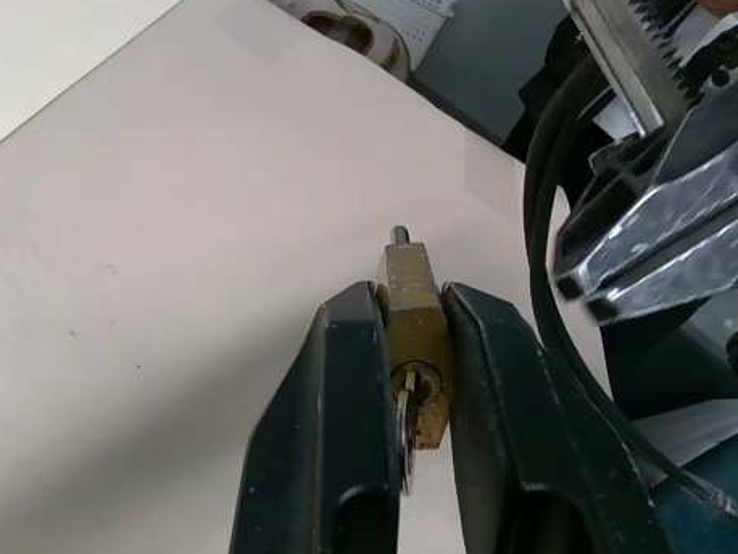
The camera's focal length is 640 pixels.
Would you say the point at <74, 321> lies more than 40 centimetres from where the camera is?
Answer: No
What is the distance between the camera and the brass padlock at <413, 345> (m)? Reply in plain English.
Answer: The camera sees the brass padlock at <413, 345> at a depth of 0.090 metres.
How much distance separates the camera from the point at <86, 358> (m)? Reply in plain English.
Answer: The point at <86, 358> sits 0.232 metres from the camera.
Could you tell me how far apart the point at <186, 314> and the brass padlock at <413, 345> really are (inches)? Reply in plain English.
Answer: The 3D distance between the point at <186, 314> and the brass padlock at <413, 345> comes to 7.8 inches.
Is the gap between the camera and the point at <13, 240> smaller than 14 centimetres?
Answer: No
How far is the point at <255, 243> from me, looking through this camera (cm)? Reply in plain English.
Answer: The camera is separated from the point at <255, 243> by 32.5 centimetres.
